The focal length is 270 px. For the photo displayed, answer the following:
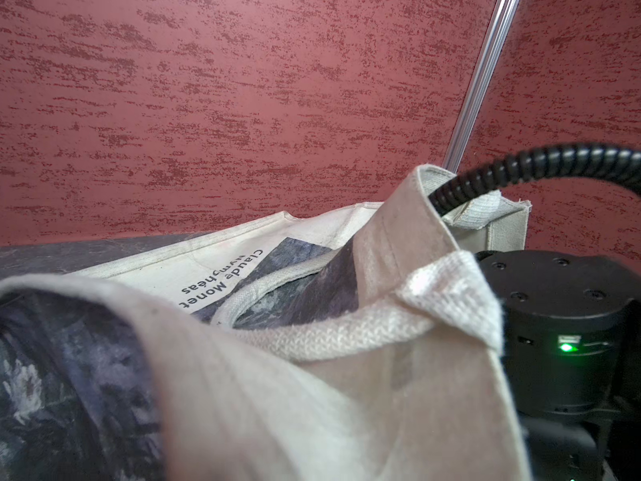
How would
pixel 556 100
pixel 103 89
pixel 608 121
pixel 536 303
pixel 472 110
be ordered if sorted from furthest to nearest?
1. pixel 472 110
2. pixel 556 100
3. pixel 608 121
4. pixel 103 89
5. pixel 536 303

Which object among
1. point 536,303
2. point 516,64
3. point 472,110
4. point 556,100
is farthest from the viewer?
point 472,110

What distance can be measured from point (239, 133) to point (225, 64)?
0.11 m

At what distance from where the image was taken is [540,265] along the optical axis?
154mm

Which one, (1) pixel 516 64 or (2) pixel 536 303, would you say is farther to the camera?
(1) pixel 516 64

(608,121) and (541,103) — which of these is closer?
(608,121)

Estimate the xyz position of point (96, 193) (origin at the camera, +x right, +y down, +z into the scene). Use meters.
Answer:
(-0.410, -0.081, 0.457)

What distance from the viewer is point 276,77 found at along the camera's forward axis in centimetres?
51.4

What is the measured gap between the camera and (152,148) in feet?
1.54

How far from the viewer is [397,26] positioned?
0.59m

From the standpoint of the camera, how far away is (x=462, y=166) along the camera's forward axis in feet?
2.76

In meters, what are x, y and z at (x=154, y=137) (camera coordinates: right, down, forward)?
(-0.303, -0.175, 0.462)

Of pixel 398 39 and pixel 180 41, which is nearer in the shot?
pixel 180 41

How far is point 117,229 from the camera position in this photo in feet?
1.64

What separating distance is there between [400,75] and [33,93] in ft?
2.26

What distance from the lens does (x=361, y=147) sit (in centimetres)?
68.3

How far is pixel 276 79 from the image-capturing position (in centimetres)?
51.6

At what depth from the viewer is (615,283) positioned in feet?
0.44

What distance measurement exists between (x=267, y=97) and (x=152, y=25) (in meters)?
0.21

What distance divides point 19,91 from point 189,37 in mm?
260

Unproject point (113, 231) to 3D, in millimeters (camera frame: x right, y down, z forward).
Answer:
(-409, -17, 496)

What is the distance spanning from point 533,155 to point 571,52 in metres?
0.77

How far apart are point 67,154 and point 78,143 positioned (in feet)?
0.09
